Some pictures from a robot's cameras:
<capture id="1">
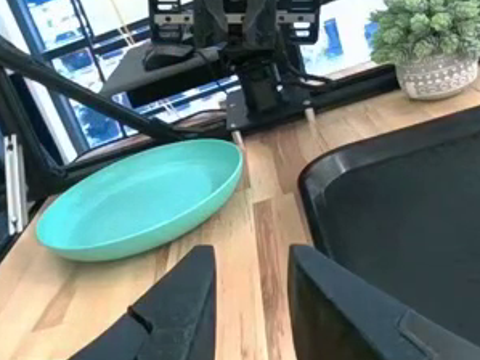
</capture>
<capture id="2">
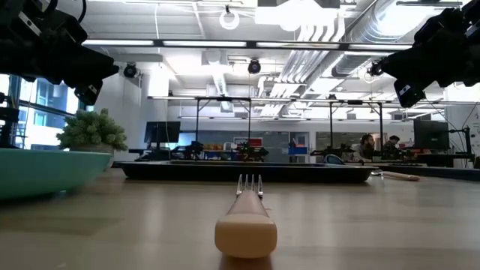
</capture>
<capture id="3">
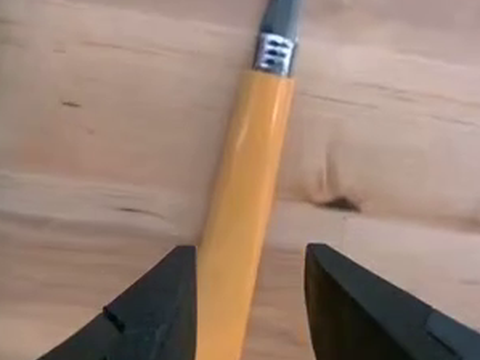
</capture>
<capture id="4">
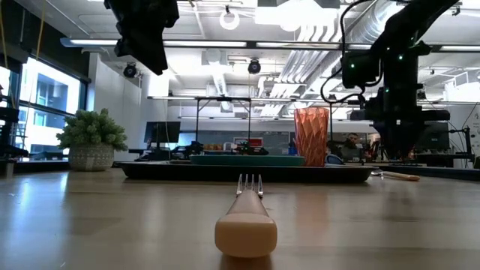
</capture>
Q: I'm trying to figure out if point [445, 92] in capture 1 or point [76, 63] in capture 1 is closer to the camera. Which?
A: point [445, 92] in capture 1
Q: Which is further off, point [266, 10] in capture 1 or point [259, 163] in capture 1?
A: point [259, 163] in capture 1
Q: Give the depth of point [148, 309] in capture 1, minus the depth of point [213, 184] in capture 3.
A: -72 millimeters
